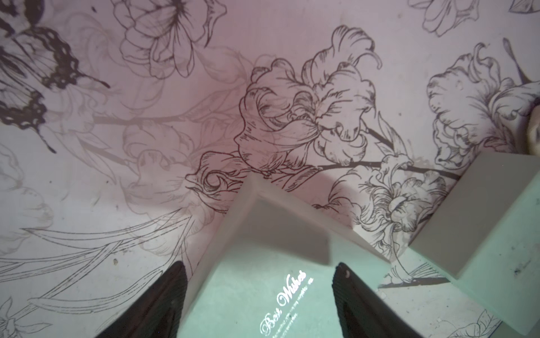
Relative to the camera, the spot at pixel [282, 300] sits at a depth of 10.2 centimetres.
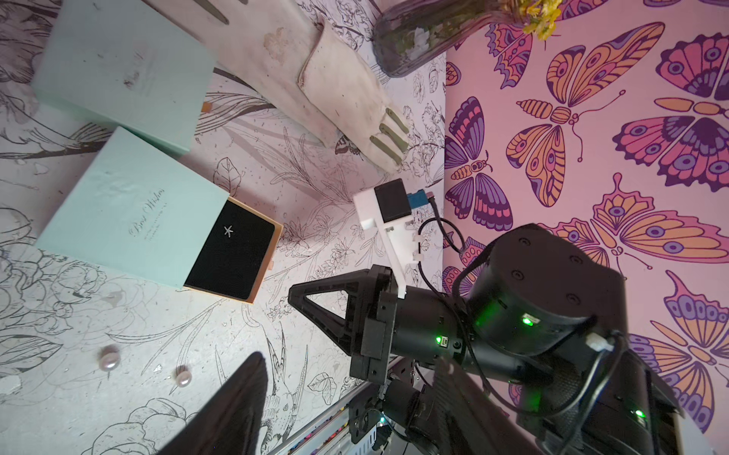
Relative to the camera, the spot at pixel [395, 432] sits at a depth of 51.2 centimetres.
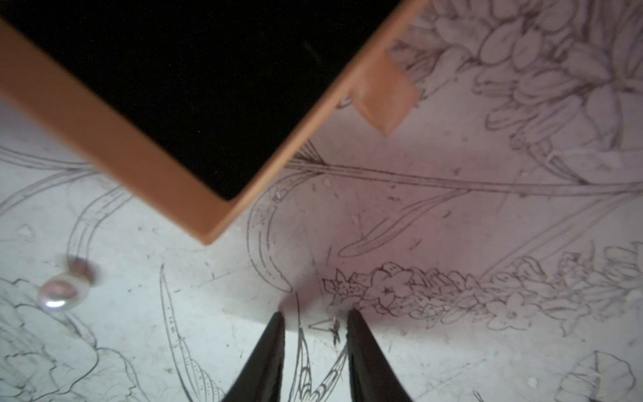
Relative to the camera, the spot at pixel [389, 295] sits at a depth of 9.1 centimetres.
